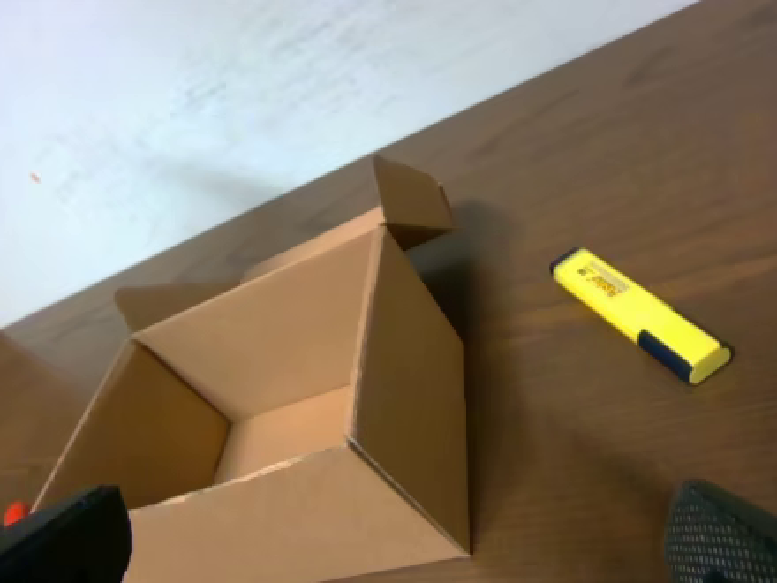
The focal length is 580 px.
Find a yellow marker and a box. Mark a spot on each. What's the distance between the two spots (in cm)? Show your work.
Yellow marker: pixel (684, 347), depth ≈ 25.2 cm
Box: pixel (272, 430), depth ≈ 39.3 cm
Gap in the image plane ≈ 22.0 cm
Depth gap = 39.3 − 25.2 = 14.1 cm
Straight-line distance = √(gap in the image plane² + depth gap²) = √(22.0² + 14.1²) = 26.1 cm
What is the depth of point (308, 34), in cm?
56.1
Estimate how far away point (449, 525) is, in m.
0.24
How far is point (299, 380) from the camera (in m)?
0.38
